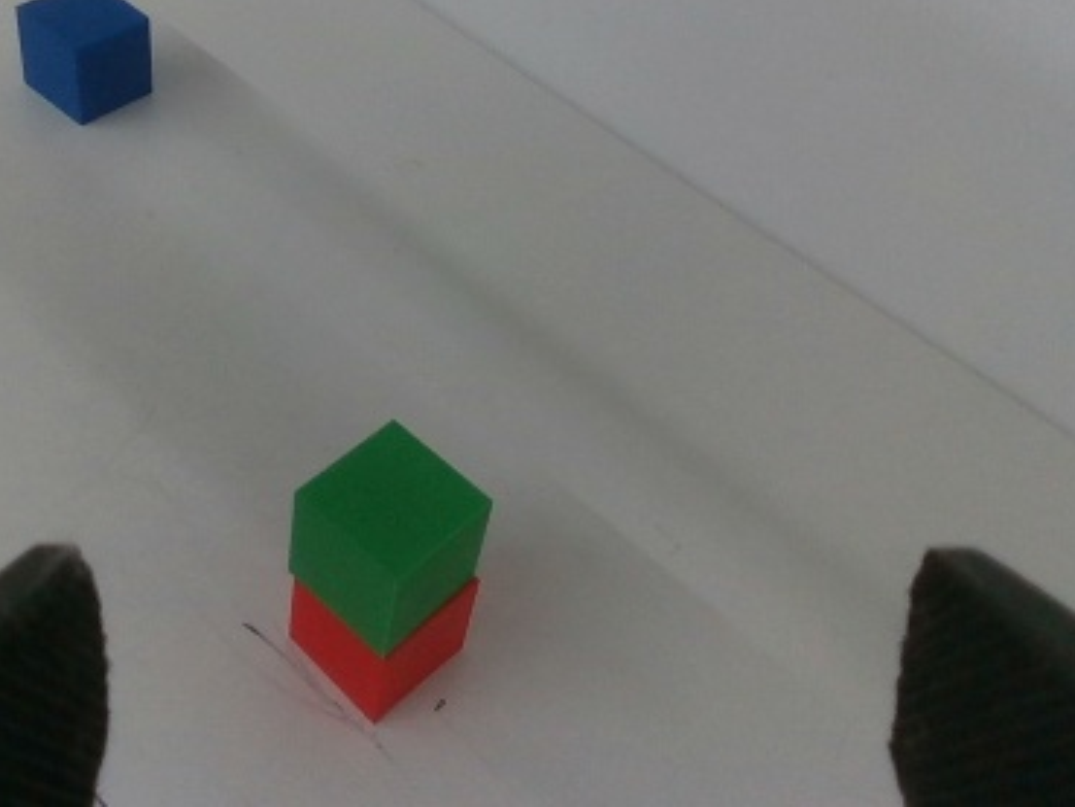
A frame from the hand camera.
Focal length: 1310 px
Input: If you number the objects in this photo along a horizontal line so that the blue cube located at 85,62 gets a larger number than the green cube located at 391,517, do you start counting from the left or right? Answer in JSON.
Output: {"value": "right"}
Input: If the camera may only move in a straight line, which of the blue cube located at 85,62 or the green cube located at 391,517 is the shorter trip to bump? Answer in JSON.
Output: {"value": "the green cube"}
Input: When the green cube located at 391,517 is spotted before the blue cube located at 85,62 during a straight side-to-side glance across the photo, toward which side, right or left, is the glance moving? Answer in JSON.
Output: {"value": "left"}
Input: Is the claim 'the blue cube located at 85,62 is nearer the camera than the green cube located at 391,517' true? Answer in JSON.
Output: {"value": "no"}
